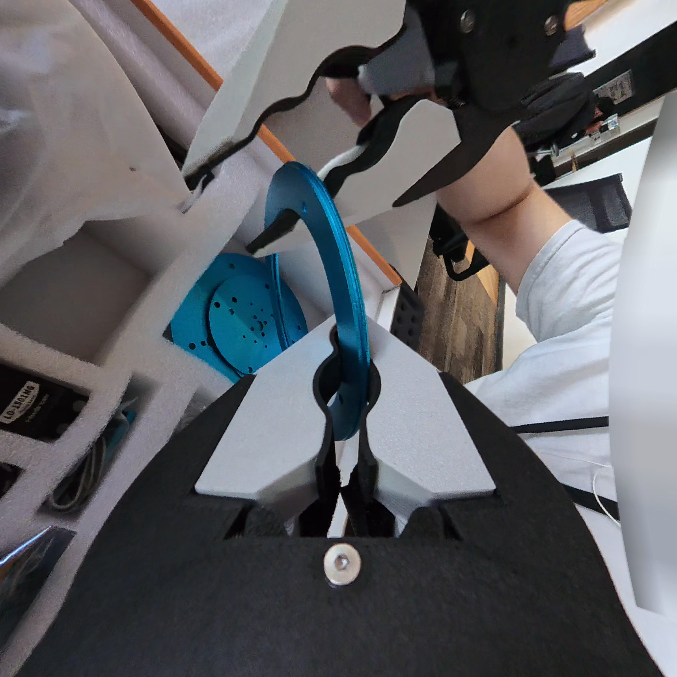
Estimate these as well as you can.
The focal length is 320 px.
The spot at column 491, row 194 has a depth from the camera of 35.4 centimetres.
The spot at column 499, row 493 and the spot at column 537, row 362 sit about 37.2 centimetres from each other.
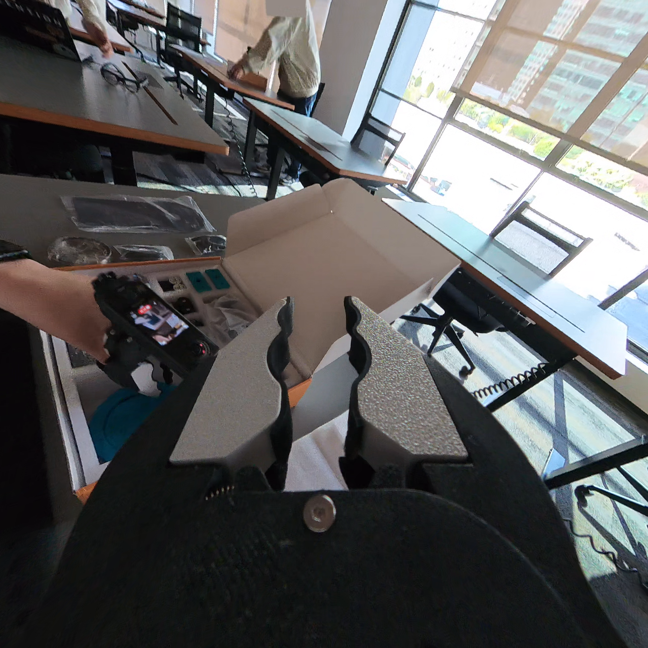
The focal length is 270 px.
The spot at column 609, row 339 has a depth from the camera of 113.9 centimetres.
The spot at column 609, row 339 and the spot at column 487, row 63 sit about 320.0 centimetres from each other.
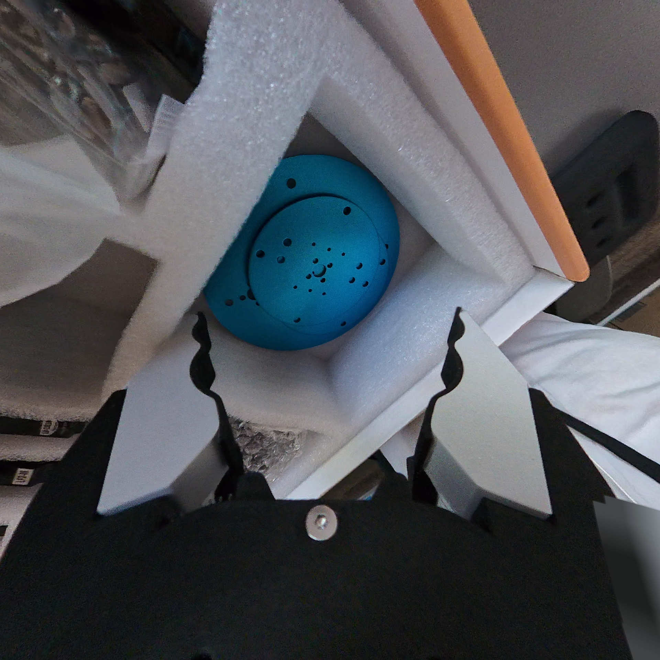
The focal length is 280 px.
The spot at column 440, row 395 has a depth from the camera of 8.1 centimetres.
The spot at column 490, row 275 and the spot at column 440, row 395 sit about 8.8 centimetres from each other.
